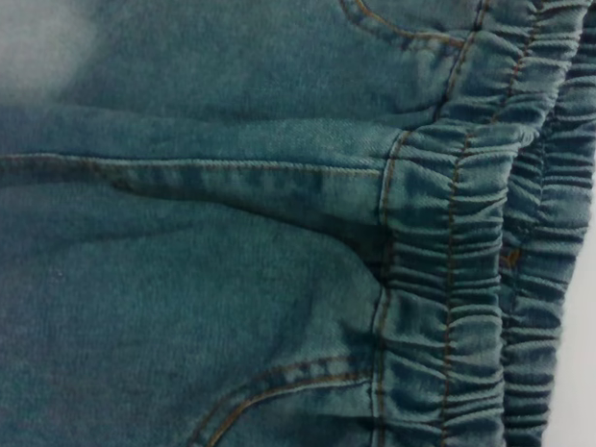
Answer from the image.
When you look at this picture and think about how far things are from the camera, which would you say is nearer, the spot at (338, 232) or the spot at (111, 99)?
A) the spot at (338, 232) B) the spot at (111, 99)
A)
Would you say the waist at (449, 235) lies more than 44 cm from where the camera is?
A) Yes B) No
B)
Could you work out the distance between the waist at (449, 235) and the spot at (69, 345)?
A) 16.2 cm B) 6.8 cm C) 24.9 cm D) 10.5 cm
A)
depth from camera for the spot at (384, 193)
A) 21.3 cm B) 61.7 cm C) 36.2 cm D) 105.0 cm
A)
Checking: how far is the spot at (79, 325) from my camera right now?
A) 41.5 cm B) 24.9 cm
B)
